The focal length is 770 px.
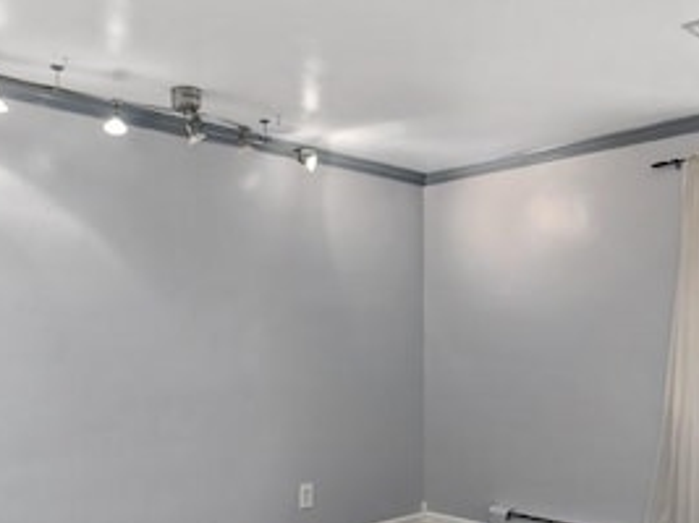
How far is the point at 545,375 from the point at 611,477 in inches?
29.3

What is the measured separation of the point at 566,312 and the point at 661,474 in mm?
1125

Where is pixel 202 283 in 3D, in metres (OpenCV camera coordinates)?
(-0.82, 0.14, 4.27)

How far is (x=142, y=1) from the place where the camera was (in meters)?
2.91

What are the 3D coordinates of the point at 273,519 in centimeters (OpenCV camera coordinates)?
(-46, 155, 446)

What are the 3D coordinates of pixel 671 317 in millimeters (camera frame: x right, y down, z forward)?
(1793, 334, 4376)

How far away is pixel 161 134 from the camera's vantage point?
4155 millimetres

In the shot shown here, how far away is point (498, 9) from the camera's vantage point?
3024mm

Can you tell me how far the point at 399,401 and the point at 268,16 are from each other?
10.00 feet

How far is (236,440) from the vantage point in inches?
171

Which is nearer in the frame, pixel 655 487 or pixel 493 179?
pixel 655 487

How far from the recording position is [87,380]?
3.74m

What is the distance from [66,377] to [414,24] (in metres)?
2.25

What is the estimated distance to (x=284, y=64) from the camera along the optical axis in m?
3.55

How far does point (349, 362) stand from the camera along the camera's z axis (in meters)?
5.04

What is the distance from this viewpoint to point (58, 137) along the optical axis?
3.76 metres

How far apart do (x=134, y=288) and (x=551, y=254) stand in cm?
258

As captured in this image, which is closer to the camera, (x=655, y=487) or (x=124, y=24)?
(x=124, y=24)

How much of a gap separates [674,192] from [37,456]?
12.0 feet

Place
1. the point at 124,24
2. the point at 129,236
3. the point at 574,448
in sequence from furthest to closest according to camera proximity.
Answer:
the point at 574,448, the point at 129,236, the point at 124,24

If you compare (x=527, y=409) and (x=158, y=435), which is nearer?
(x=158, y=435)

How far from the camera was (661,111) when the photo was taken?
4.33 m

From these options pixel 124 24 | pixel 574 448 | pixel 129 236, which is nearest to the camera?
pixel 124 24
